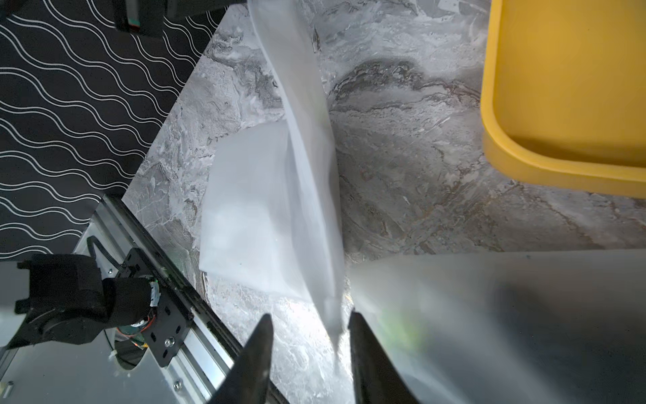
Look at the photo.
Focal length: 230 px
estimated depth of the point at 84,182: 47.3 centimetres.
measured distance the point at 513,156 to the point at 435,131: 10.7 centimetres.
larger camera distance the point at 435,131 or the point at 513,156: The point at 435,131.
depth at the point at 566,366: 17.2 centimetres.
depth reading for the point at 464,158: 24.0 centimetres.
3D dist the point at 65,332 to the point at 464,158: 45.9 centimetres.
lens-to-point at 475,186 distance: 22.9 centimetres.
